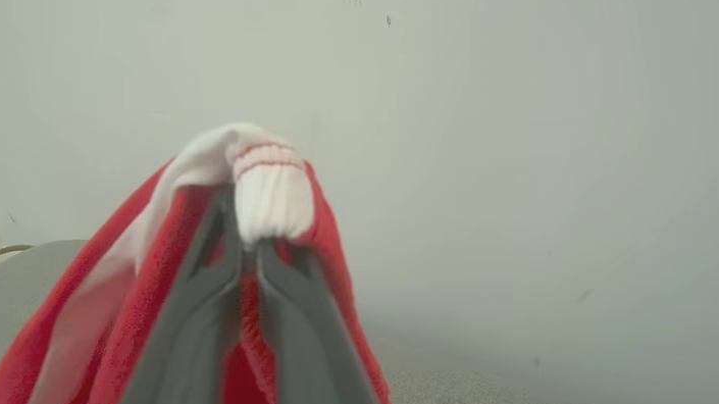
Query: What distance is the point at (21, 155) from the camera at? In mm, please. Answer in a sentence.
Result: The depth of the point at (21, 155) is 696 millimeters.
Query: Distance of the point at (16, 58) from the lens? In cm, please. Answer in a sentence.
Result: The camera sees the point at (16, 58) at a depth of 61.1 centimeters.
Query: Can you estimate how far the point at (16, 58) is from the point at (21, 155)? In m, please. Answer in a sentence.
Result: The point at (16, 58) lies at a distance from the point at (21, 155) of about 0.161 meters.
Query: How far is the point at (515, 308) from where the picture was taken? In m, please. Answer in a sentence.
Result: The distance from the camera to the point at (515, 308) is 0.502 meters.
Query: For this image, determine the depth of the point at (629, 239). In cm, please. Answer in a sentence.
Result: From the lens, the point at (629, 239) is about 43.7 centimeters away.
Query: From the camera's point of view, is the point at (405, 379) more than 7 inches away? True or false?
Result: True.
